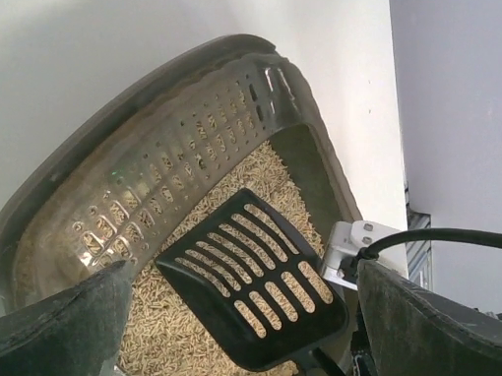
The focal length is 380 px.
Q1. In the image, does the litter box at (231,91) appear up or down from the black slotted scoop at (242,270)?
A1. up

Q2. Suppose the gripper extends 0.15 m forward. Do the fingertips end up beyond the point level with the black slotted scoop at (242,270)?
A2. yes

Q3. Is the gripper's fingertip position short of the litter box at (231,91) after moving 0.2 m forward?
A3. no

